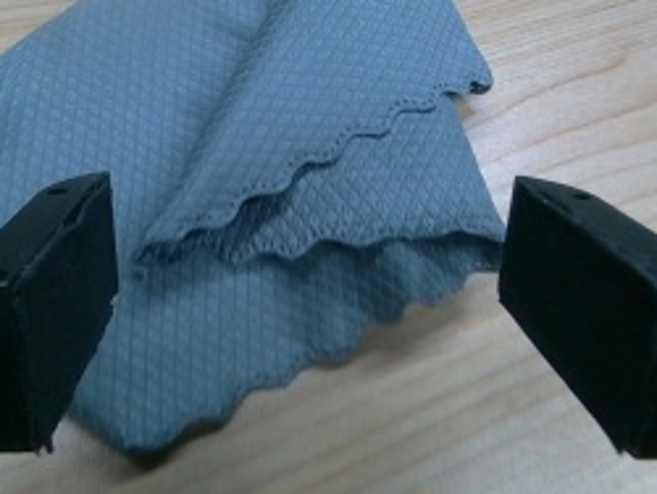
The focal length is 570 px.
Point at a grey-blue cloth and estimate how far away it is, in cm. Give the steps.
Location: (245, 80)
Edges: (80, 4), (301, 367)
Size in pixels = sqrt((301 - 80)^2 + (367 - 4)^2) = 425 px
True size: about 10.7 cm
Depth = focal length * true size / size in pixels = 570 * 10.7 / 425 = 14.4 cm
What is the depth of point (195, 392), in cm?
11.6
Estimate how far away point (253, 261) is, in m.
0.129
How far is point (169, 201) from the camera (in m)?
0.120
